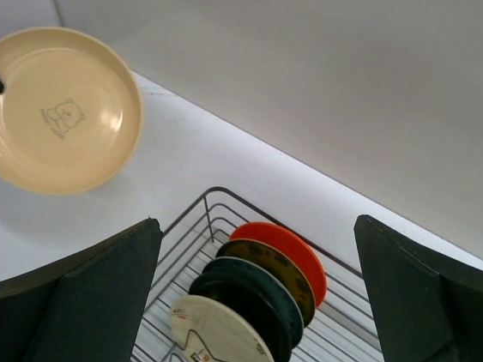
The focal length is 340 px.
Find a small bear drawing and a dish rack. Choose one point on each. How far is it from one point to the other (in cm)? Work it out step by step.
Small bear drawing: pixel (64, 117), depth ≈ 43.0 cm
Dish rack: pixel (339, 348), depth ≈ 48.1 cm
Difference in the image plane ≈ 48.4 cm
Depth difference = 48.1 - 43.0 = 5.1 cm
Distance = sqrt(difference in the image plane^2 + depth difference^2) = sqrt(48.4^2 + 5.1^2) = 48.7 cm
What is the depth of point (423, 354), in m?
0.084
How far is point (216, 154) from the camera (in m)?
0.659
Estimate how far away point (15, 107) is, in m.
0.416
